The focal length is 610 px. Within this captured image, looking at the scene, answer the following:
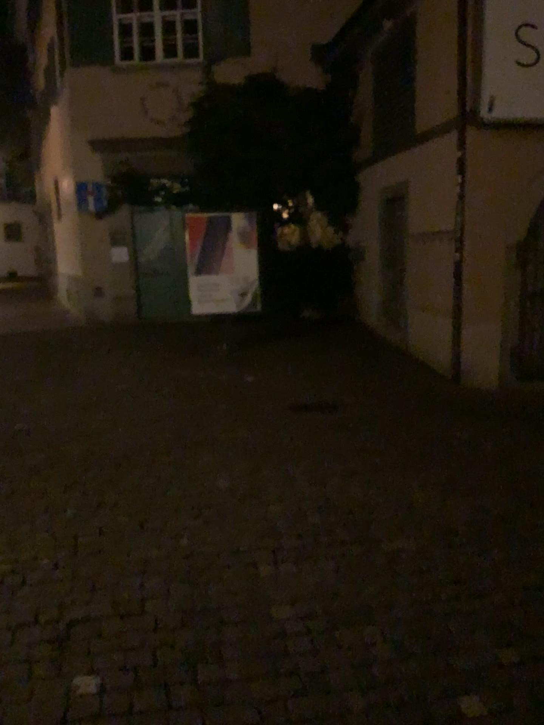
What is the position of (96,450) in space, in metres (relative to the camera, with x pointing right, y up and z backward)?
(-1.28, -0.70, -4.50)

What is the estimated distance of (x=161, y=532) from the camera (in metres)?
3.23

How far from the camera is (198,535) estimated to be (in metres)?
3.22

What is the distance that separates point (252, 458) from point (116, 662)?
2268 mm

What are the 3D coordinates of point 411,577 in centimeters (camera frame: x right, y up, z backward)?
(66, -105, -288)

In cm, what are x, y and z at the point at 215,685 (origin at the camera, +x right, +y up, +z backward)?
(-19, -115, -214)

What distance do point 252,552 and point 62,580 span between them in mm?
900

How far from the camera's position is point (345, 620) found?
2.54 metres

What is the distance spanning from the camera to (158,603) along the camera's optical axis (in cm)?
260

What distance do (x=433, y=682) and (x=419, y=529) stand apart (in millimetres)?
1212

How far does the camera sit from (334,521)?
3.44 meters

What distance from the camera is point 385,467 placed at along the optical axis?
4312mm

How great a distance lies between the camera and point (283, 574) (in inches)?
113

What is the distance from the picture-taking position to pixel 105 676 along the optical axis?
84.6 inches

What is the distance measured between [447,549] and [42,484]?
246cm

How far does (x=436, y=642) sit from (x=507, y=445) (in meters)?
2.73

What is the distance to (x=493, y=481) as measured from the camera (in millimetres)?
4070
